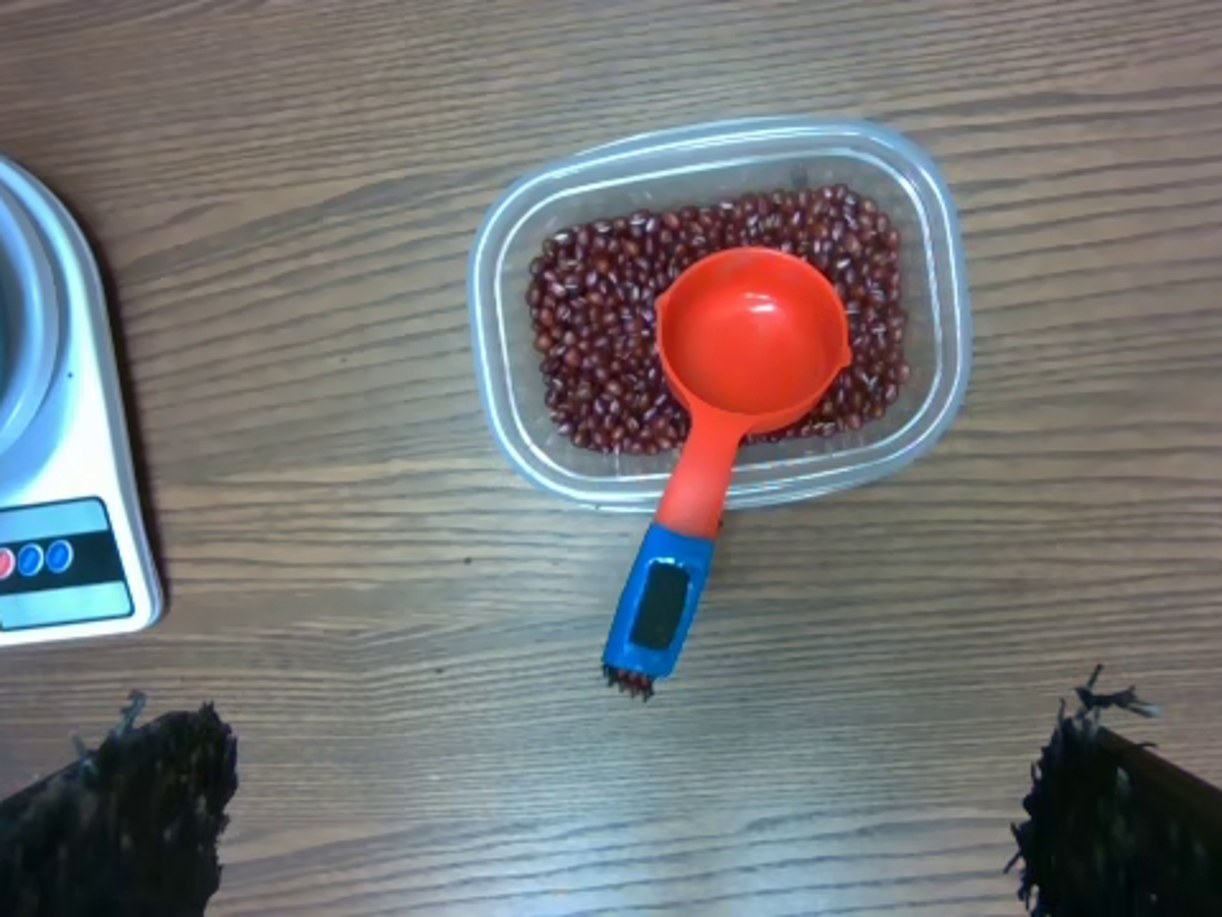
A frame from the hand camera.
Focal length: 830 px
Longest visible extent of the blue handle near (658, 607)? around 4.4 centimetres
Before I pick it up, is the blue handle near (658, 607) wider than 1 centimetre? Yes or no? yes
The bowl near (703, 164) is how far from the scoop near (754, 319)? around 5.4 centimetres
